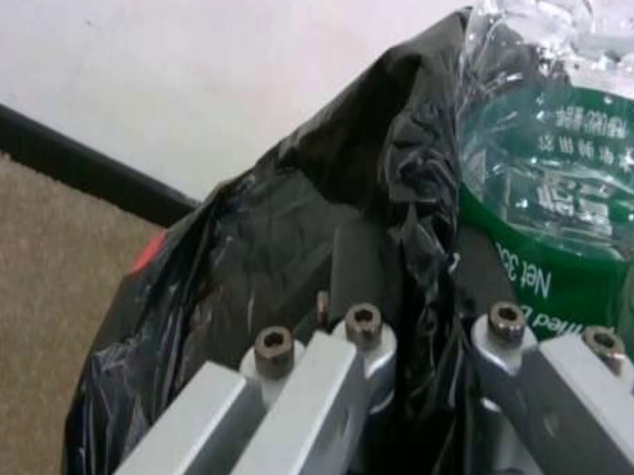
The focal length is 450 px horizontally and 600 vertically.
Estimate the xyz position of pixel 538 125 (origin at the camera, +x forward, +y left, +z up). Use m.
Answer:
(0.105, -0.054, 0.021)

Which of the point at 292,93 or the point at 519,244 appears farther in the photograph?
the point at 292,93

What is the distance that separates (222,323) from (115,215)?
46.8cm

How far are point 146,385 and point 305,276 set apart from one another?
0.167 feet

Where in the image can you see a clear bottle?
(608, 189)

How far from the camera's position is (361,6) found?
0.392m

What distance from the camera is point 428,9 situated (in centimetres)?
39.1

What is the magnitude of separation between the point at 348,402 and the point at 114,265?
508 millimetres

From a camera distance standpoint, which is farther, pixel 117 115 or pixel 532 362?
pixel 117 115

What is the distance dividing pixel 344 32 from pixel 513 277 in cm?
33.5

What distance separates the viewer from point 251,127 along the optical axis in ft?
1.604

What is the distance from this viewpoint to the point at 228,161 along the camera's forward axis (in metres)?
0.525

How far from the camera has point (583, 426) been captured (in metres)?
0.068

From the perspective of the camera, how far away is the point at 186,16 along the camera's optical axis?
40.4 cm

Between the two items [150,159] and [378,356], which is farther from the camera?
[150,159]

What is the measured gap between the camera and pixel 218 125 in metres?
0.488

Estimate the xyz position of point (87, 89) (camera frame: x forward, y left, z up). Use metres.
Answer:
(0.462, 0.225, 0.110)

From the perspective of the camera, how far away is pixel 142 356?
0.137 m
